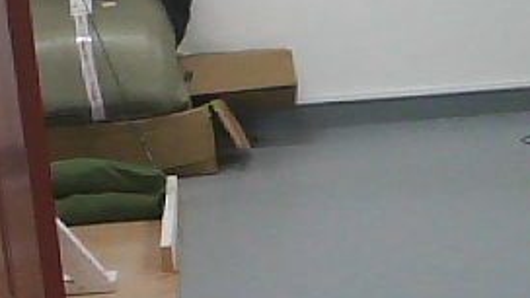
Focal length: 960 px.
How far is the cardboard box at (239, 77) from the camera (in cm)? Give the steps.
Real span ≈ 24.2 cm
Endpoints: (237, 51), (242, 113)
Span in the image = √((242 − 237)² + (113 − 51)²) = 62 px
Depth = focal length × real span / span in the image = 960 × 24.2 / 62 = 374.7 cm
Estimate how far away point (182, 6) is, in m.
3.710
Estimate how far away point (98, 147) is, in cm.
345.9
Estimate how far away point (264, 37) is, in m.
3.936
